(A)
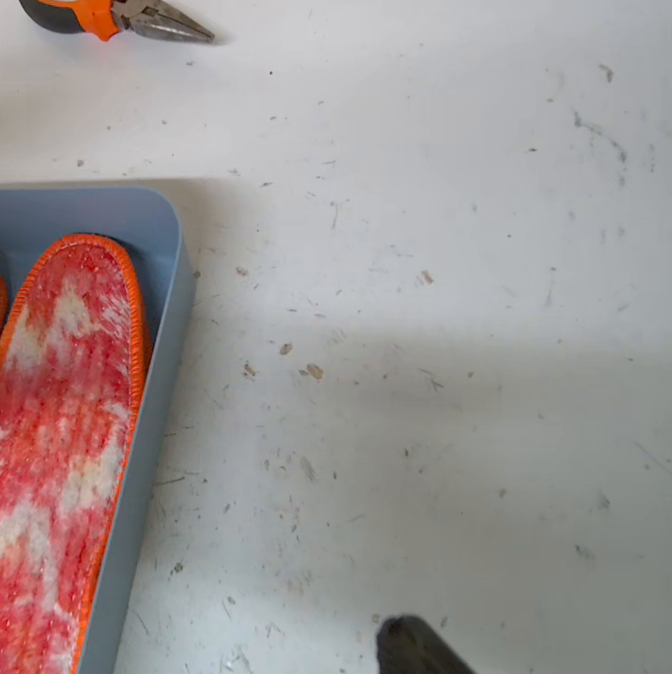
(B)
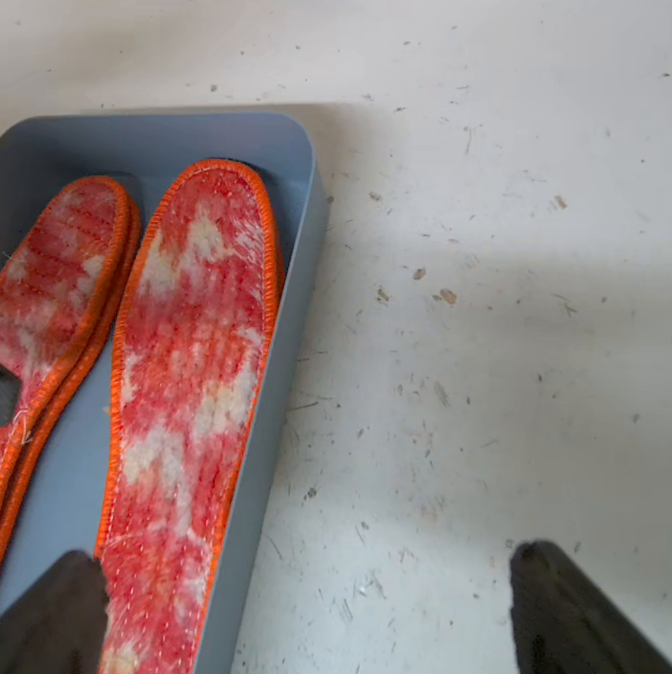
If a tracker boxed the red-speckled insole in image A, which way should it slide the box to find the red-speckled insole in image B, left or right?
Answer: right
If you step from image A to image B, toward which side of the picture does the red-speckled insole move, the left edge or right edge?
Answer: right edge
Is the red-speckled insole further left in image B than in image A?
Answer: no
